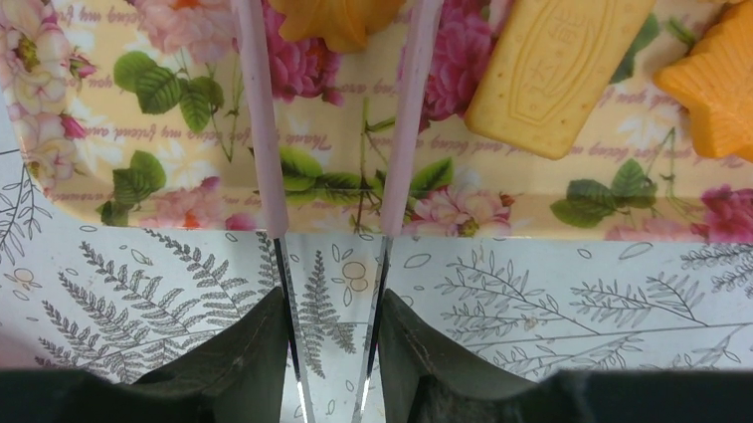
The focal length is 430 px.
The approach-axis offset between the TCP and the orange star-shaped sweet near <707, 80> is 3.0 centimeters.
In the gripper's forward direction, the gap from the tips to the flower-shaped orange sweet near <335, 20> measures 4.6 centimeters.
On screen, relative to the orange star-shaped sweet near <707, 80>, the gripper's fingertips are lower.
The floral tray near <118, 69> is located 10.4 centimeters from the end effector's fingertips.
